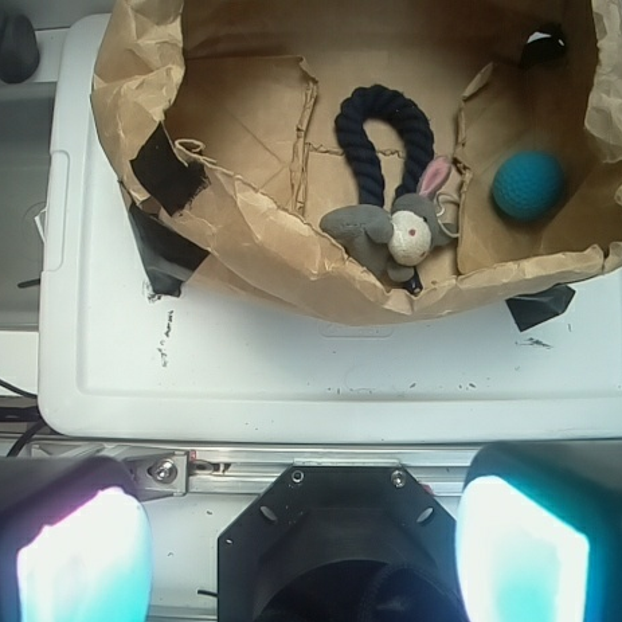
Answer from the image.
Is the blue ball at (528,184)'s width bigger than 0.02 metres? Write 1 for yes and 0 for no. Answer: 1
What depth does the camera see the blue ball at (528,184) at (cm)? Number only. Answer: 25.3
